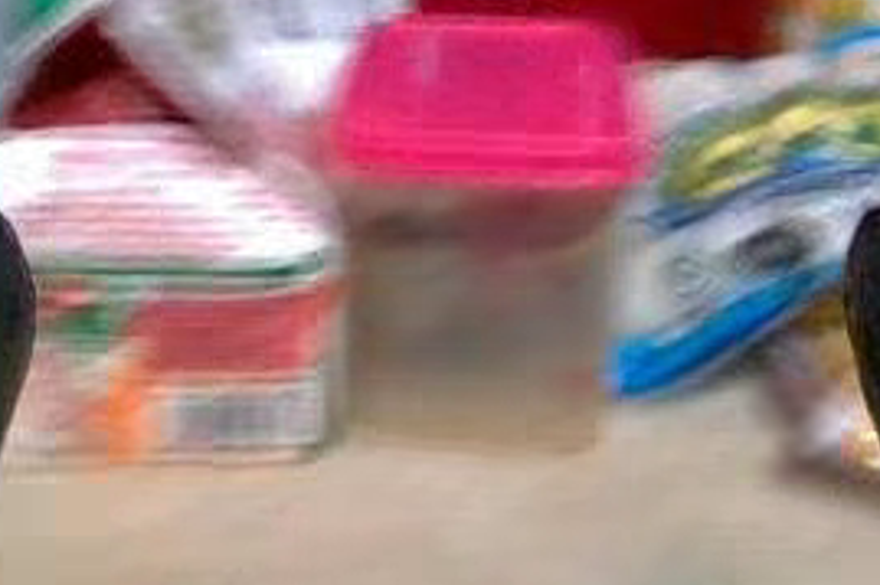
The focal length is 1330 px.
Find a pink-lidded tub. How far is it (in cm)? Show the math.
Pixel: (489, 142)
Endpoints: (348, 232), (613, 232)
Apparent size = 613 - 348 = 265 px
Actual size ~ 5.2 cm
Distance = focal length * actual size / apparent size = 1330 * 5.2 / 265 = 26.1 cm
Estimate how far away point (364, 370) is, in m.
0.273
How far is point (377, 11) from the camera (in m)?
0.519
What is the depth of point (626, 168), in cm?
25.4
